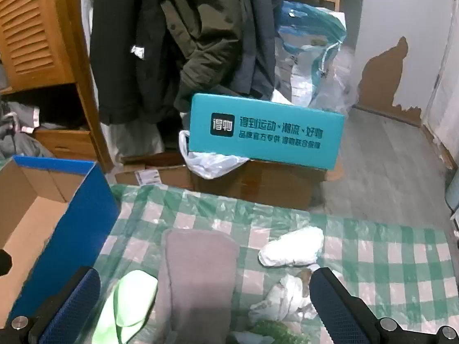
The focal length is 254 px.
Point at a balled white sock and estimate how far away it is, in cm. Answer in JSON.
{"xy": [293, 249], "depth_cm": 32.0}
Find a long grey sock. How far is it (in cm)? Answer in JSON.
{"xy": [195, 290], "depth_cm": 29.0}
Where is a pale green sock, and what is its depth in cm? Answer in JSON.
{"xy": [119, 327], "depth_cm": 26.4}
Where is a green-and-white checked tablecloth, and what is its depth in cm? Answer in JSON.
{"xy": [401, 262], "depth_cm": 31.4}
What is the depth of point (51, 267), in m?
0.25
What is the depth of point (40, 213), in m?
0.42
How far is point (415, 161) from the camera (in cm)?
103.3
